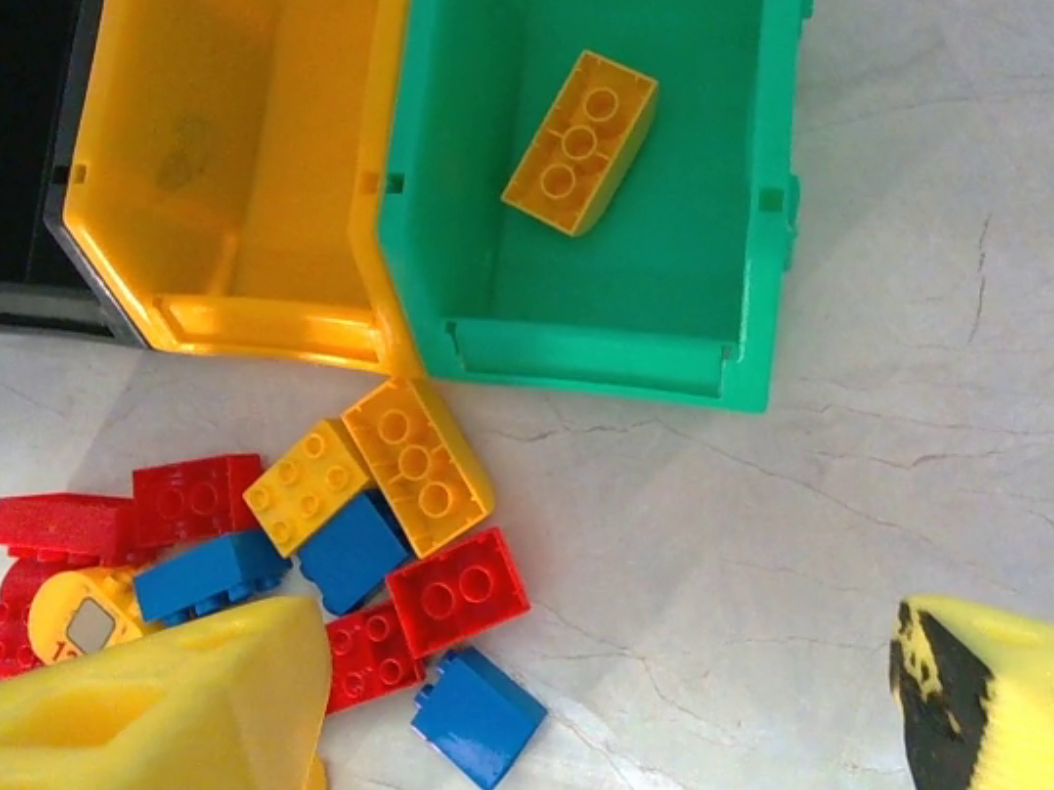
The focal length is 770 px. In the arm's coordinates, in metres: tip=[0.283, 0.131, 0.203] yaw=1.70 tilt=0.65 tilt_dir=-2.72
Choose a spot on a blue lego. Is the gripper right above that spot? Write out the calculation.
Blue lego: pixel (476, 714)
Where the gripper would land: (718, 523)
Gap right in the picture ≈ -0.088 m
Gap up in the picture ≈ -0.067 m
Picture right, in the arm's axes = (cos(yaw), sin(yaw)) = (cos(1.70), sin(1.70)) = (-0.129, 0.992)
Picture up, in the arm's axes = (-sin(yaw), cos(yaw)) = (-0.992, -0.129)
Move = gap right × picture right + gap up × picture up = -0.088 × (-0.129, 0.992) + (-0.067) × (-0.992, -0.129) = (0.078, -0.079) m
Target = tip + move = (0.283, 0.131) + (0.078, -0.079) = (0.361, 0.052) m
Distance to move = √(0.078² + (-0.079)²) = 0.111 m
Lined up (within 0.02 m)? 0.111 ≥ 0.02, so no
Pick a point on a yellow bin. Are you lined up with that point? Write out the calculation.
Yellow bin: pixel (223, 196)
Where the gripper would land: (718, 523)
Gap right in the picture ≈ -0.200 m
Gap up in the picture ≈ 0.135 m
Picture right, in the arm's axes = (cos(yaw), sin(yaw)) = (cos(1.70), sin(1.70)) = (-0.129, 0.992)
Picture up, in the arm's axes = (-sin(yaw), cos(yaw)) = (-0.992, -0.129)
Move = gap right × picture right + gap up × picture up = -0.200 × (-0.129, 0.992) + 0.135 × (-0.992, -0.129) = (-0.108, -0.216) m
Target = tip + move = (0.283, 0.131) + (-0.108, -0.216) = (0.175, -0.085) m
Distance to move = √((-0.108)² + (-0.216)²) = 0.241 m
Lined up (within 0.02 m)? 0.241 ≥ 0.02, so no
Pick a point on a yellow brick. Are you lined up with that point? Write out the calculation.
Yellow brick: pixel (319, 476)
Where the gripper would land: (718, 523)
Gap right in the picture ≈ -0.151 m
Gap up in the picture ≈ 0.019 m
Picture right, in the arm's axes = (cos(yaw), sin(yaw)) = (cos(1.70), sin(1.70)) = (-0.129, 0.992)
Picture up, in the arm's axes = (-sin(yaw), cos(yaw)) = (-0.992, -0.129)
Move = gap right × picture right + gap up × picture up = -0.151 × (-0.129, 0.992) + 0.019 × (-0.992, -0.129) = (0.001, -0.152) m
Target = tip + move = (0.283, 0.131) + (0.001, -0.152) = (0.284, -0.021) m
Distance to move = √(0.001² + (-0.152)²) = 0.152 m
Lined up (within 0.02 m)? 0.152 ≥ 0.02, so no
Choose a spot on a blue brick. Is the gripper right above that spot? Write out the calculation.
Blue brick: pixel (233, 568)
Where the gripper would land: (718, 523)
Gap right in the picture ≈ -0.181 m
Gap up in the picture ≈ -0.016 m
Picture right, in the arm's axes = (cos(yaw), sin(yaw)) = (cos(1.70), sin(1.70)) = (-0.129, 0.992)
Picture up, in the arm's axes = (-sin(yaw), cos(yaw)) = (-0.992, -0.129)
Move = gap right × picture right + gap up × picture up = -0.181 × (-0.129, 0.992) + (-0.016) × (-0.992, -0.129) = (0.039, -0.177) m
Target = tip + move = (0.283, 0.131) + (0.039, -0.177) = (0.322, -0.046) m
Distance to move = √(0.039² + (-0.177)²) = 0.181 m
Lined up (within 0.02 m)? 0.181 ≥ 0.02, so no
